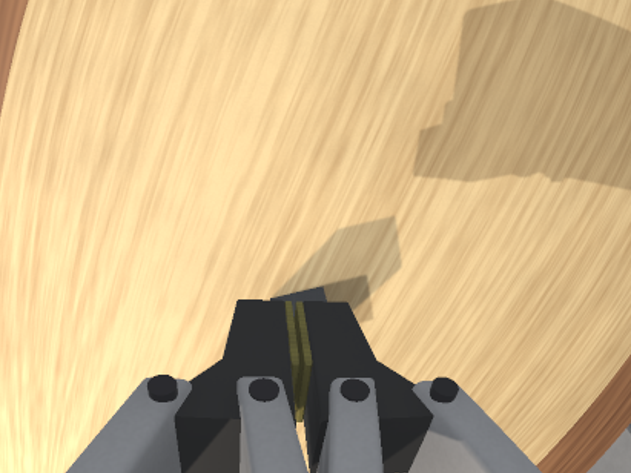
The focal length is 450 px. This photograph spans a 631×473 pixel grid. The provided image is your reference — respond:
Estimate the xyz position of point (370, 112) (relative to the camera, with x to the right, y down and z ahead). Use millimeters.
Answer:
(20, -43, 153)

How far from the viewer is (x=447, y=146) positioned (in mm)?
161

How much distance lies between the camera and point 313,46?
0.141 meters

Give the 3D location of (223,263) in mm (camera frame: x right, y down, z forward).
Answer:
(-35, 10, 167)

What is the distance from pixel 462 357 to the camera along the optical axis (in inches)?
7.94

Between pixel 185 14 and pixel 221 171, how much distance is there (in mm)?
56

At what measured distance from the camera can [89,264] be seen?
160 mm

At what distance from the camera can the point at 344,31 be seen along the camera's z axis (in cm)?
14.0

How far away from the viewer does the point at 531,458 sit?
24.8cm

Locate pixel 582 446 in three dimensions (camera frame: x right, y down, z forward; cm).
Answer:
(19.5, 13.9, 25.4)

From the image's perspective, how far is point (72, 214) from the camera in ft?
0.496

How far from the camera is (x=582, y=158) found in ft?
0.555

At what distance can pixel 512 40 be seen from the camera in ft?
0.483
